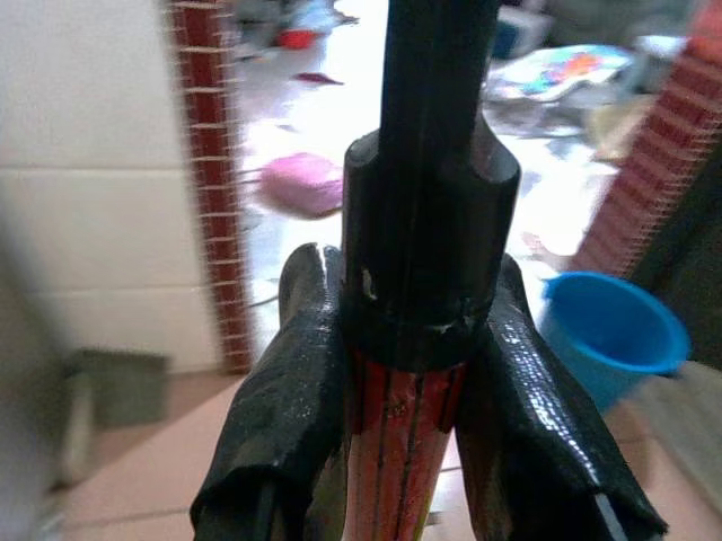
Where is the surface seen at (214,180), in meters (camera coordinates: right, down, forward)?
(-0.228, -0.134, 0.703)

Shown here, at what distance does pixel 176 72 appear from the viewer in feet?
1.908

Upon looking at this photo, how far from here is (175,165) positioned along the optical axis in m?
0.679

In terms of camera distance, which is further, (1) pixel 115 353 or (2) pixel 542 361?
(1) pixel 115 353

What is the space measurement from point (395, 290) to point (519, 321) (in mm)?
23

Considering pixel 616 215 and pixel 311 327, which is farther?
pixel 616 215

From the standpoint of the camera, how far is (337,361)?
6.7 cm

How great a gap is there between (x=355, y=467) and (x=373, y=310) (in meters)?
0.040

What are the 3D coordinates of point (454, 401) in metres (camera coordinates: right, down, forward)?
(0.014, 0.022, 0.075)

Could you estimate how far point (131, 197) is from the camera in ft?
2.324

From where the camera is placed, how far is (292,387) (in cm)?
6.0

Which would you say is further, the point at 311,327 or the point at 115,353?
the point at 115,353

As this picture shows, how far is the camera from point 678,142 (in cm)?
92.6

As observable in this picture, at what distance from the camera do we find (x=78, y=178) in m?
0.674

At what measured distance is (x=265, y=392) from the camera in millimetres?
60

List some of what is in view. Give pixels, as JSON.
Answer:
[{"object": "blue bucket", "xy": [615, 333]}]

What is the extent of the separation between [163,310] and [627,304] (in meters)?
0.946

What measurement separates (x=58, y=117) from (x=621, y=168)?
1.099 m
